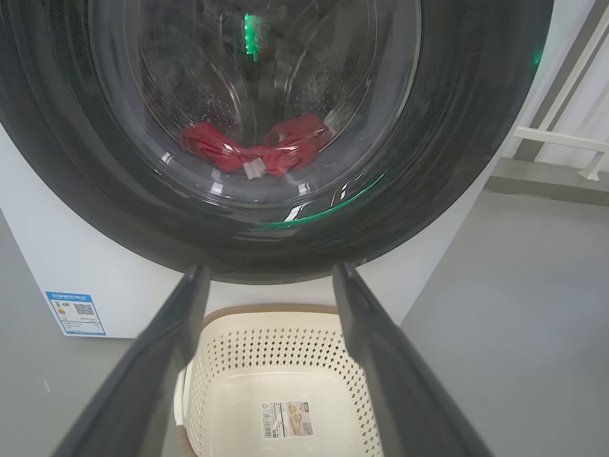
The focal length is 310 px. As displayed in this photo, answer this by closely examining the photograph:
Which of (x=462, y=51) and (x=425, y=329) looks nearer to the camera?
(x=462, y=51)

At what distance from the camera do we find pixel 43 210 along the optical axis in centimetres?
35.1

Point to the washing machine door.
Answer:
(255,69)

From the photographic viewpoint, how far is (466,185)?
0.369m

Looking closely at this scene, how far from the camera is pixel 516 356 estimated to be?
0.755 metres

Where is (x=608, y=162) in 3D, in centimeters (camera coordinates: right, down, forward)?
(129.8, -28.1, 140.7)

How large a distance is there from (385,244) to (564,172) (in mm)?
1452

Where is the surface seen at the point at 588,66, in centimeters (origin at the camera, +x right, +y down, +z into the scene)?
(104.6, -59.6, 121.3)

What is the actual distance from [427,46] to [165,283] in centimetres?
44.3

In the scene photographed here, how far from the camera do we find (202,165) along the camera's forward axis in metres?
0.396

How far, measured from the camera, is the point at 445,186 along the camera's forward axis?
371 mm

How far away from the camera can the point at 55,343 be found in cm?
47.2

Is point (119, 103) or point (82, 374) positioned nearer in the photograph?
point (119, 103)

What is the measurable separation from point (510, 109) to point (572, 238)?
49.55 inches

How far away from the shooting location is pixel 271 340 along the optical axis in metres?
0.537

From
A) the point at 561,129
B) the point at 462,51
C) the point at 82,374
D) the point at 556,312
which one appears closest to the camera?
the point at 462,51

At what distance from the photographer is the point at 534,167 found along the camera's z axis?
1.450 meters

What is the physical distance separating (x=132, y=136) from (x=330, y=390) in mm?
508
